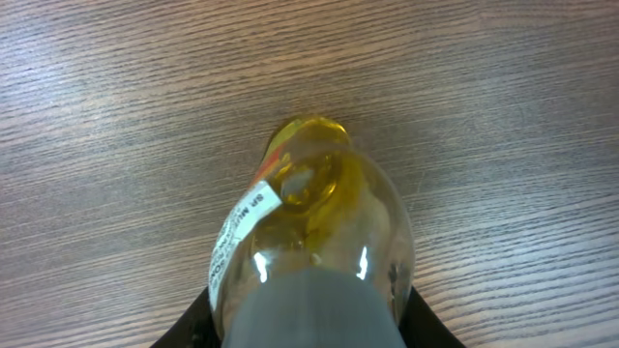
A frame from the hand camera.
### In this picture, how far from the camera is pixel x=537, y=73 in cm? No need to be exact.
about 19 cm

### In this picture, how far from the camera is pixel x=229, y=72 in cm? No need to be exact.
about 18 cm

### In this picture, how far from the camera is pixel x=325, y=23 in cm? No need to be exact.
about 18 cm

### In this picture, how far from the camera is pixel x=389, y=30 in cm? No need to be exact.
about 18 cm

### In this picture, how far from the camera is pixel x=420, y=41 in cm? No need to be exact.
about 18 cm

### In this picture, how far from the camera is pixel x=225, y=95 in cm? No need to be exact.
about 18 cm

### Tell me the distance between the camera and pixel x=92, y=183. Give it in cm. No need to be exact.
about 19 cm

### I need the actual distance from pixel x=537, y=73 to pixel x=389, y=30, not the on-screen one. Give it in cm. No need to be exact.
about 10 cm

